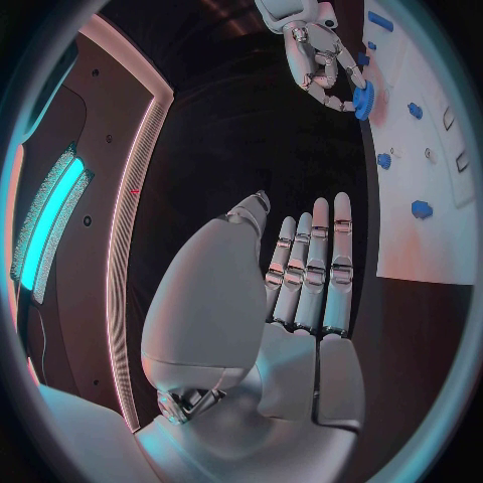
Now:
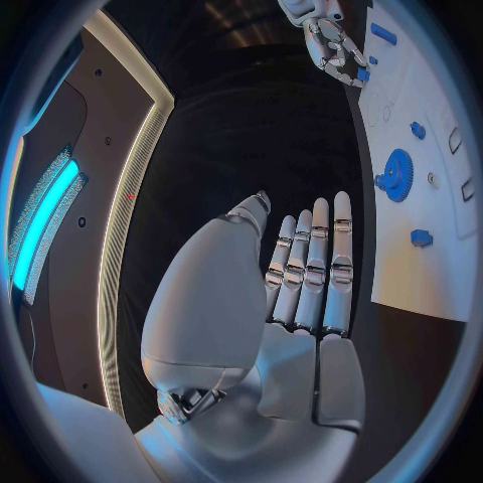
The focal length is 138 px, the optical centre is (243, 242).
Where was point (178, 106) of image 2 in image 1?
[178, 98]
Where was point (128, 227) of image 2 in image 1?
[133, 222]
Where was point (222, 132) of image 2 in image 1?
[224, 121]
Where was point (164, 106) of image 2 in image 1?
[164, 99]
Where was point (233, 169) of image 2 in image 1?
[237, 157]
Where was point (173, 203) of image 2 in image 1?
[178, 194]
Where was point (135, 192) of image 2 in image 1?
[139, 187]
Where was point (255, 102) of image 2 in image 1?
[256, 89]
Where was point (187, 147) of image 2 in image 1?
[189, 138]
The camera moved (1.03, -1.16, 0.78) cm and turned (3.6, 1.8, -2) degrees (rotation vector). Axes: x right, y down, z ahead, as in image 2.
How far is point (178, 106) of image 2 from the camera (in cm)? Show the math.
In image 1: (178, 98)
Lens distortion: too large to triangulate
Depth: about 120.6 cm
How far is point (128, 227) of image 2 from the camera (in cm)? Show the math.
In image 1: (133, 222)
Lens distortion: too large to triangulate
Depth: about 102.7 cm
